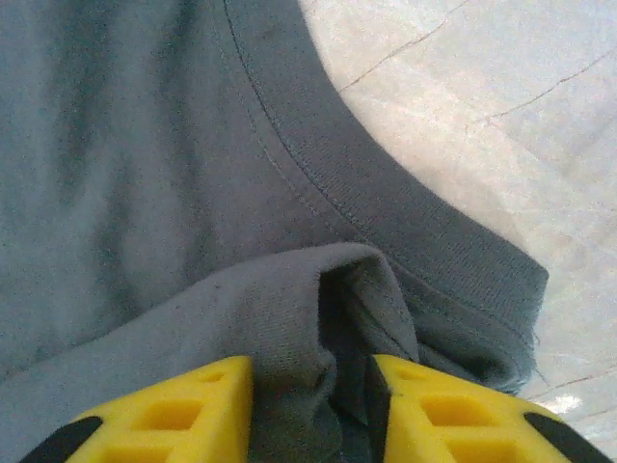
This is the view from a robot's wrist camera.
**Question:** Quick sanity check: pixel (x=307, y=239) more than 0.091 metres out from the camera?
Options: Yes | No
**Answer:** Yes

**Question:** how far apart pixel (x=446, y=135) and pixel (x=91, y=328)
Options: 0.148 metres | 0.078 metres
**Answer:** 0.148 metres

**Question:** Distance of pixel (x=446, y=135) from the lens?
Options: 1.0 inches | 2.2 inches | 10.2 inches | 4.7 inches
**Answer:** 4.7 inches

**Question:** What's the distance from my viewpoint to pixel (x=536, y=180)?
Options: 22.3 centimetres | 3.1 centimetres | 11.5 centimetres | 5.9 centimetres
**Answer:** 11.5 centimetres

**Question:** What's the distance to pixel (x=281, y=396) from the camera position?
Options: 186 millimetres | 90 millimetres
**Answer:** 90 millimetres

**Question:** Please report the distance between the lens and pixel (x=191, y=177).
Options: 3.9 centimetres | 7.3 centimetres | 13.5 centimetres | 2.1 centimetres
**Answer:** 13.5 centimetres

